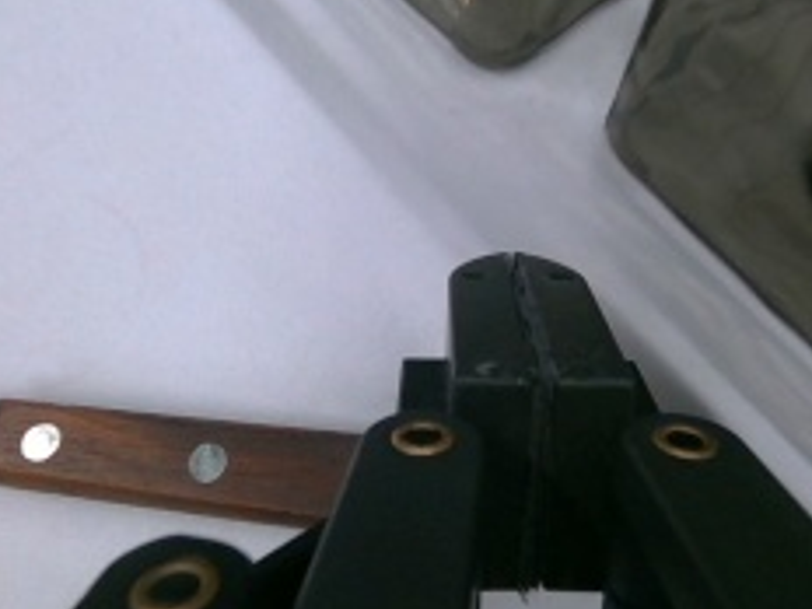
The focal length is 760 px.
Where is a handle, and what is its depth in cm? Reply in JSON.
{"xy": [236, 470], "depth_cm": 11.5}
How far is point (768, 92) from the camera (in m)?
0.103
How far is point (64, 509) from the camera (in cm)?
12.2
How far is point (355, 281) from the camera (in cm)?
13.6
